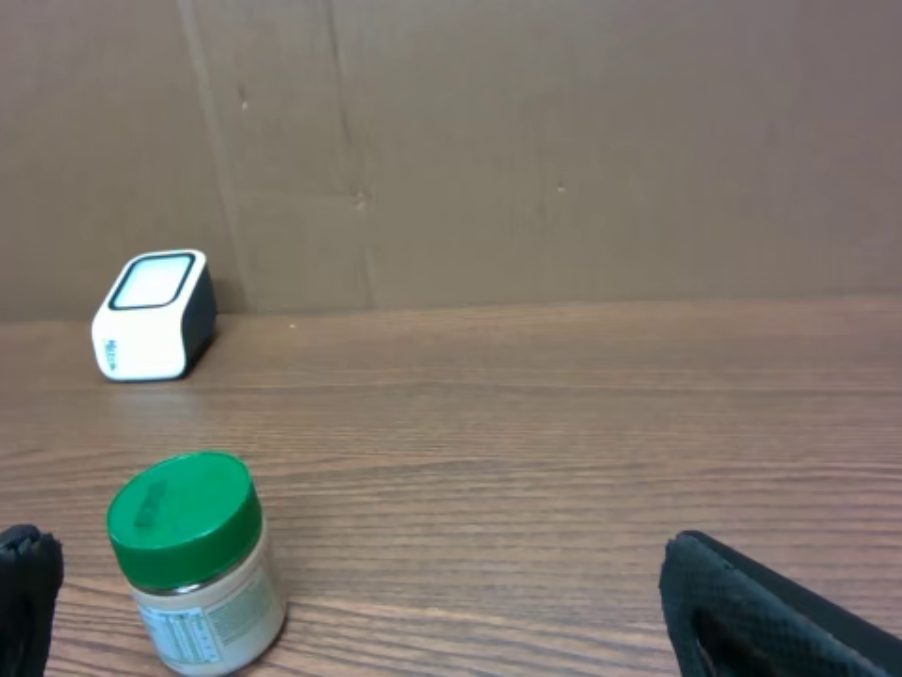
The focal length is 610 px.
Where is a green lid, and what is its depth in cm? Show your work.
Location: (183, 516)
Edge pixels: (114, 544), (257, 496)
Span in pixels = √((257 − 114)² + (544 − 496)²) = 151 px
Physical span ≈ 6.1 cm
Depth = focal length × physical span ÷ span in pixels = 610 × 6.1 ÷ 151 = 24.6 cm
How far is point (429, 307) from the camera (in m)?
0.643
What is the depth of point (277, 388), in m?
0.528
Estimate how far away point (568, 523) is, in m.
0.345
